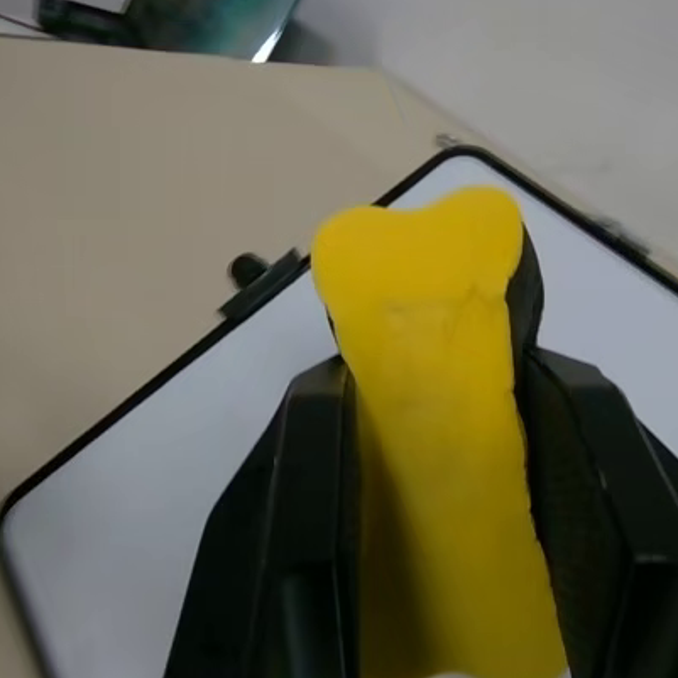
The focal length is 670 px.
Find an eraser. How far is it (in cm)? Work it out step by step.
Location: (437, 420)
Opposite edges: (415, 210), (459, 672)
Apparent span = √((459 − 415)² + (672 − 210)²) = 464 px
Physical span ≈ 6.1 cm
Distance from the camera = focal length × physical span ÷ apparent span = 670 × 6.1 ÷ 464 = 8.8 cm
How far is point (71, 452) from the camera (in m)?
0.197
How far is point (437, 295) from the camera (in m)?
0.089
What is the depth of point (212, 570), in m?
0.063
